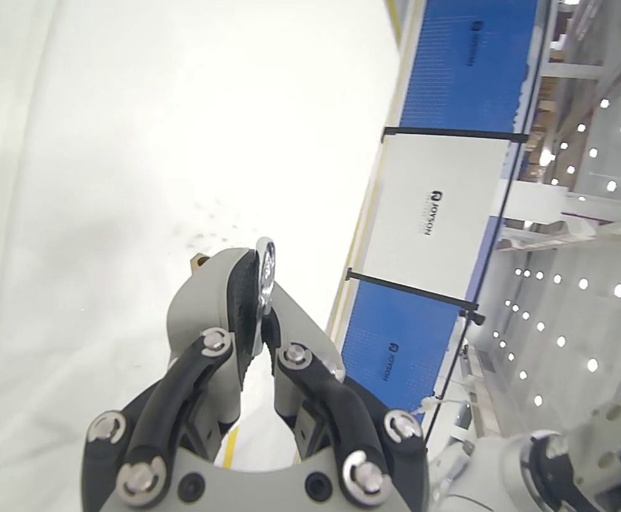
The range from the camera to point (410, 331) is 10.1 ft.
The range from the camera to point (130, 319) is 0.6 ft.
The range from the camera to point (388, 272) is 10.3 ft.
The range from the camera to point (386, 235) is 10.3 ft.
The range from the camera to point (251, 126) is 0.8 ft.
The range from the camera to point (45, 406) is 0.5 ft.
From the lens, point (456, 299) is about 9.5 ft away.
